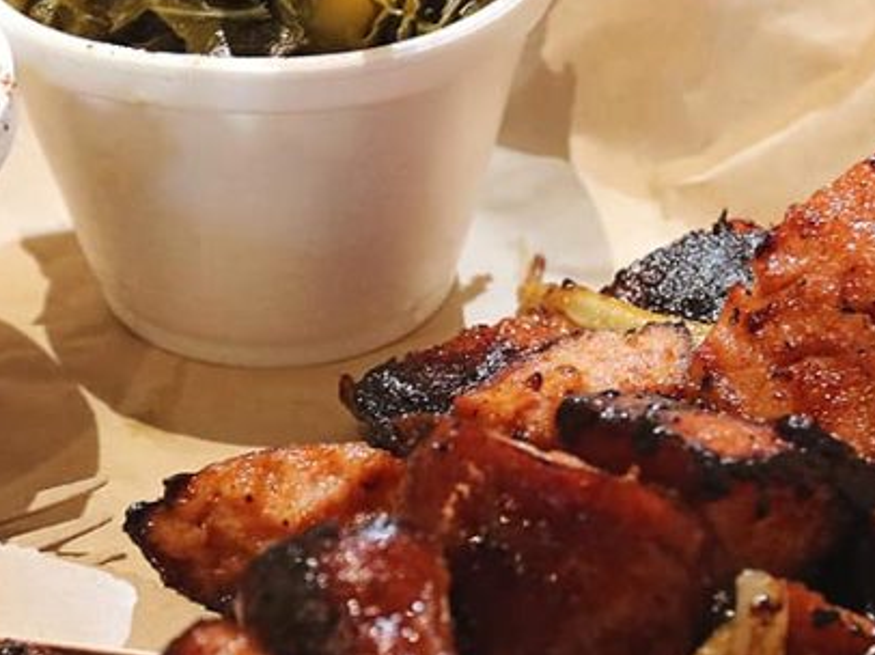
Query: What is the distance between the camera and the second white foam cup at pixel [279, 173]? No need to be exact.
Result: 15 inches
